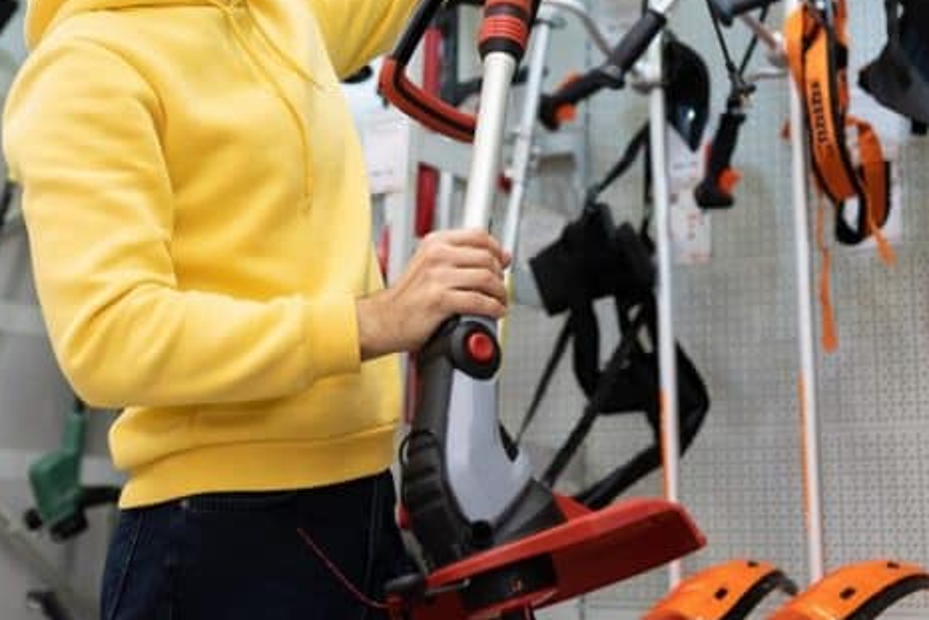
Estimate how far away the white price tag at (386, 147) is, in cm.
291.4
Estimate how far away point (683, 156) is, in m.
3.371
